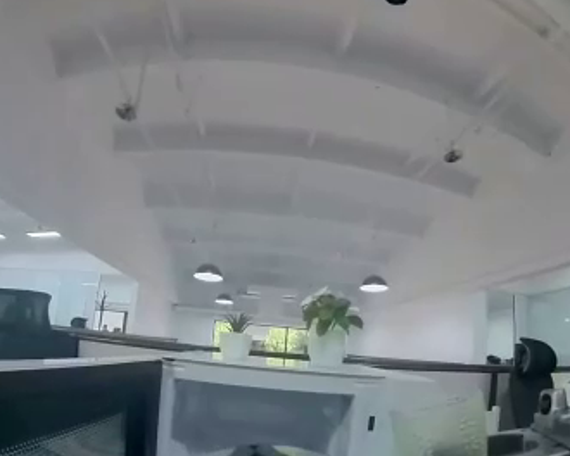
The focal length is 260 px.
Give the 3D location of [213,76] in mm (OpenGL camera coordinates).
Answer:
(-713, 1669, -2758)

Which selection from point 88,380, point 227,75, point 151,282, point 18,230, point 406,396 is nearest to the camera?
point 88,380

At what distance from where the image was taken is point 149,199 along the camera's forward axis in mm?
4505

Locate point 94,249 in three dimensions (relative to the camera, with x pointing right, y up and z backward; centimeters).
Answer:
(-304.1, -17.6, -359.4)

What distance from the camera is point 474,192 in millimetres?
3877

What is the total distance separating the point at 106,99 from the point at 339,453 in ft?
12.603

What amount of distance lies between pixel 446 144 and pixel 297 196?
7.491ft

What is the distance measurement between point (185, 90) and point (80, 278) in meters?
3.778

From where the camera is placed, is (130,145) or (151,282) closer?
(130,145)

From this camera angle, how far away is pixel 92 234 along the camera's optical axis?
11.482 ft

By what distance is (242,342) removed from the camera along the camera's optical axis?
41.5cm

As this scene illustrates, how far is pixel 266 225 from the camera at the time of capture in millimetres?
4942

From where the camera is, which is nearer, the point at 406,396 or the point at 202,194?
the point at 406,396

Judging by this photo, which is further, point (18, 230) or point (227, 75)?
point (18, 230)

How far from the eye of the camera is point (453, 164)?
138.06 inches

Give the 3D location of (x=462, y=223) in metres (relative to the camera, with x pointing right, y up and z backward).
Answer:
(2.981, 0.222, -4.189)

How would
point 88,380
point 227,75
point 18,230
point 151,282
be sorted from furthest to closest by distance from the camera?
1. point 151,282
2. point 18,230
3. point 227,75
4. point 88,380

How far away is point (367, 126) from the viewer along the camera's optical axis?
329.9cm

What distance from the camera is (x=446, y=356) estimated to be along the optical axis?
398.1 centimetres

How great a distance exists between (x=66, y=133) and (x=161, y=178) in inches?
65.14

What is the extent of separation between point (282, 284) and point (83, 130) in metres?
4.848

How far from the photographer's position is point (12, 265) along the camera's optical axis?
11.062 feet

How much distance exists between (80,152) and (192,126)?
1.538 metres
